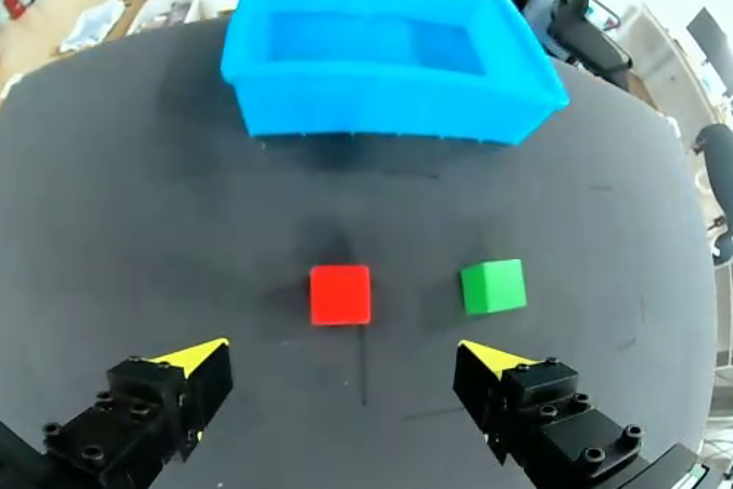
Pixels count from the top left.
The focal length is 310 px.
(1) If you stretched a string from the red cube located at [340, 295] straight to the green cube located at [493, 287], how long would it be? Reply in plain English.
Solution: A straight line from the red cube located at [340, 295] to the green cube located at [493, 287] would be 0.091 m long.
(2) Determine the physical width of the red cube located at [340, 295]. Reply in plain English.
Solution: In reality, the red cube located at [340, 295] is 0.031 m wide.
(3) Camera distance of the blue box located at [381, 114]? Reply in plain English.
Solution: Judging by eye, the blue box located at [381, 114] is 0.193 m from the camera.
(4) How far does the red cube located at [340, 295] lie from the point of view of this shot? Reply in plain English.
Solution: The red cube located at [340, 295] lies at roughly 0.156 m from the camera.
